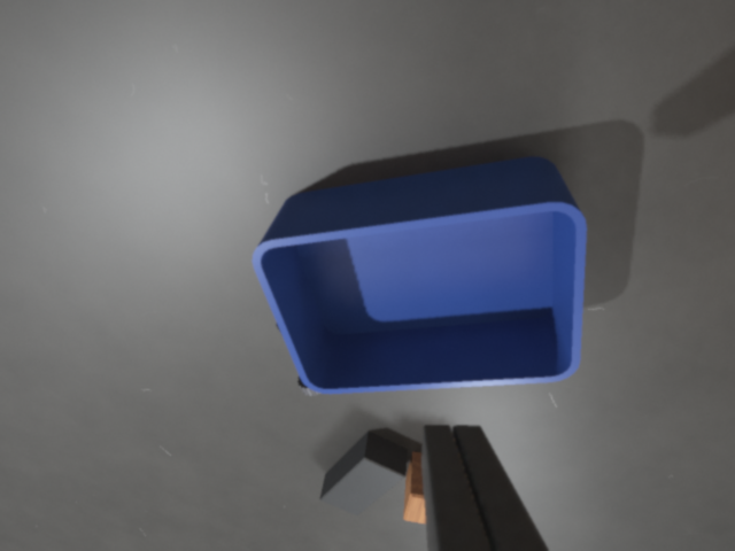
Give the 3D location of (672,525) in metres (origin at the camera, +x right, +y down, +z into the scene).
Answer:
(0.218, 0.178, 0.329)

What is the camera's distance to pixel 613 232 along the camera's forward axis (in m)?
0.206

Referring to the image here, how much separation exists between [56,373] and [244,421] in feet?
0.432

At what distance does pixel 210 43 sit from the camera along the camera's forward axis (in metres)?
0.181

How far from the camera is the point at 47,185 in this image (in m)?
0.229

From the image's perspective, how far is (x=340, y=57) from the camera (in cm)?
17.9

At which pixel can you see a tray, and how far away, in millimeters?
(430, 279), 230 millimeters

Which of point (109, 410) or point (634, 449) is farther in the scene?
point (109, 410)

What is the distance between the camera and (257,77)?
0.187 m

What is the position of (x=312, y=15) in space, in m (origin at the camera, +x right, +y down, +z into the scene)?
(-0.020, -0.097, 0.171)

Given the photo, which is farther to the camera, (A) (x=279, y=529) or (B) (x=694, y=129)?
(A) (x=279, y=529)

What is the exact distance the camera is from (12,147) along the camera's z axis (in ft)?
0.719

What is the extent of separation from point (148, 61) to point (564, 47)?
162mm

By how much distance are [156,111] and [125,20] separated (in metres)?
0.035

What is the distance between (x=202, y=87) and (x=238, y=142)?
0.026 metres

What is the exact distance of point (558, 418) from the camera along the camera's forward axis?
0.280 m

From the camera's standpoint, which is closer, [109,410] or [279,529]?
[109,410]

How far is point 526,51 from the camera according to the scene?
0.170 m
